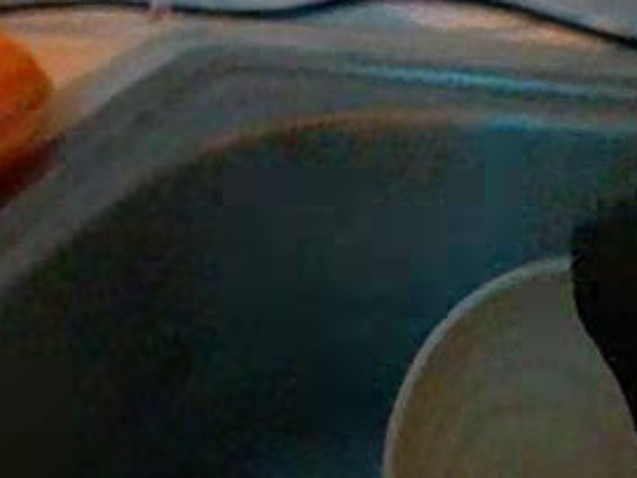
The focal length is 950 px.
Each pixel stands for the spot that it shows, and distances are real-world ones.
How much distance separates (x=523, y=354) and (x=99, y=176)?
0.153 metres

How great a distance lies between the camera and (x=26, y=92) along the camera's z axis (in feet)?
1.006

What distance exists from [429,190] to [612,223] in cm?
24.7

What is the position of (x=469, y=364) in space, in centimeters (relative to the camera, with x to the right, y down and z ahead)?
(4.9, 4.1, 32.4)

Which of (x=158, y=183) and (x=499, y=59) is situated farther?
(x=499, y=59)

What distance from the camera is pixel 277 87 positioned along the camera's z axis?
35.3cm

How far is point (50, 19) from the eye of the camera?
42.4cm

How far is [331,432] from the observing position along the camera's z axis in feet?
1.182

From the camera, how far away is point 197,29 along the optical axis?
411 millimetres

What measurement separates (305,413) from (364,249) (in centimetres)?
6.4

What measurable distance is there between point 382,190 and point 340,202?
16mm

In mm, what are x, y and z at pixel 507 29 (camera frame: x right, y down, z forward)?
(79, -89, 400)

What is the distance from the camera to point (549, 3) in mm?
396

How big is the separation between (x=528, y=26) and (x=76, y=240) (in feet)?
0.747

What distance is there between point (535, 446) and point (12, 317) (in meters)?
0.186

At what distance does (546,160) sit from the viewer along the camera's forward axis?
0.337m

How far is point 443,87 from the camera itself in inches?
13.83

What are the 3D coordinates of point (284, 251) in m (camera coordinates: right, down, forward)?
(-0.012, 0.004, 0.332)

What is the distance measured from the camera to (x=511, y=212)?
13.56 inches
